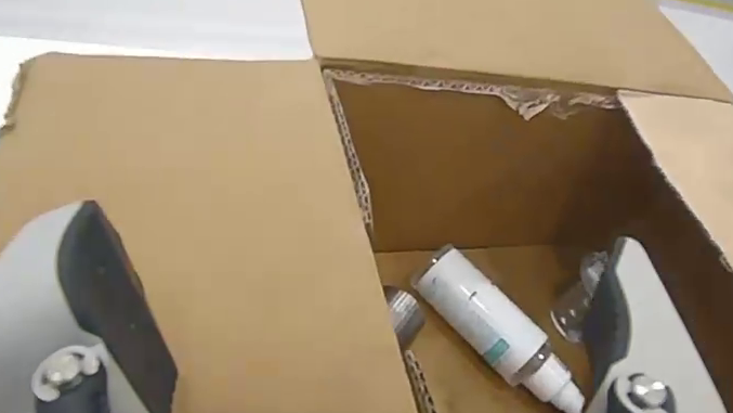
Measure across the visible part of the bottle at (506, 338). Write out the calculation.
Physical size ≈ 3.8 cm
Edges: (485, 360), (527, 318)
Size in pixels = sqrt((527 - 485)^2 + (360 - 318)^2) = 59 px
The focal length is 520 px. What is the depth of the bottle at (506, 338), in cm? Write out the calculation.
Distance from the camera = focal length * physical size / size in pixels = 520 * 3.8 / 59 = 33.5 cm
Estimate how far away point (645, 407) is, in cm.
8.1
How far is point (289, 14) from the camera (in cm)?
173.8
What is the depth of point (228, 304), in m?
0.16
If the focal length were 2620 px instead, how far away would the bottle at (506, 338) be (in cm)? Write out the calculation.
Distance from the camera = focal length * physical size / size in pixels = 2620 * 3.8 / 59 = 168.7 cm
